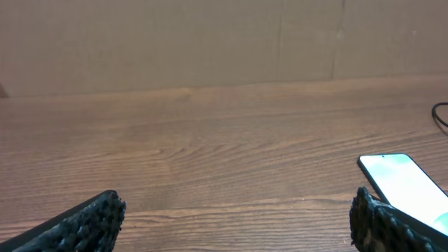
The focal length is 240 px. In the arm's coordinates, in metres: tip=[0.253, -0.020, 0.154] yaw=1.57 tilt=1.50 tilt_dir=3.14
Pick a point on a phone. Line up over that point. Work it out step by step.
Phone: pixel (406, 188)
Where the gripper would land: below the picture
Error right in the picture ≈ 0.209 m
Error up in the picture ≈ 0.152 m
Picture right, in the arm's axes = (cos(yaw), sin(yaw)) = (cos(1.57), sin(1.57)) = (0.001, 1.000)
Picture up, in the arm's axes = (-sin(yaw), cos(yaw)) = (-1.000, 0.001)
Move = error right × picture right + error up × picture up = 0.209 × (0.001, 1.000) + 0.152 × (-1.000, 0.001) = (-0.152, 0.209) m
Goal = tip + move = (0.253, -0.020) + (-0.152, 0.209) = (0.101, 0.189) m
Distance to move = √((-0.152)² + 0.209²) = 0.258 m
Lined up to begin with (within 0.02 m)? 0.258 ≥ 0.02, so no
